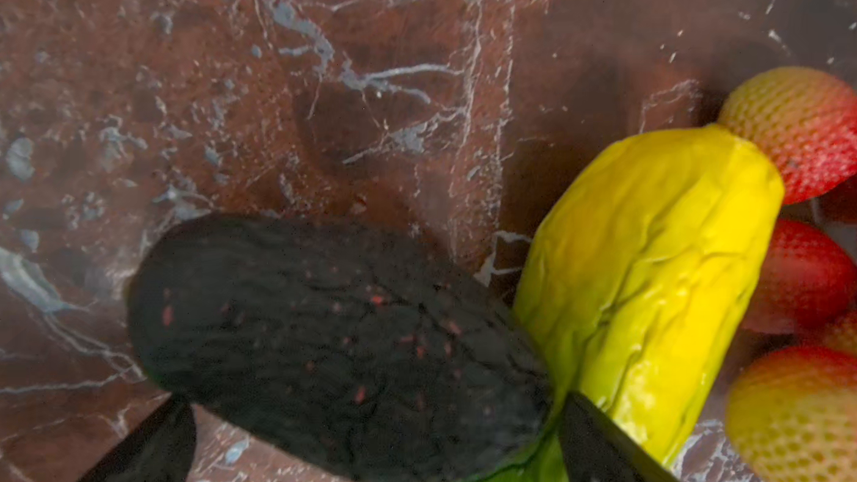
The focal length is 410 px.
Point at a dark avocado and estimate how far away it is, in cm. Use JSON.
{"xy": [331, 335], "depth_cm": 7.4}
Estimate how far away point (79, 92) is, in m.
0.099
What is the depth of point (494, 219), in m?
0.131
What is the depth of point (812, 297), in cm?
12.1
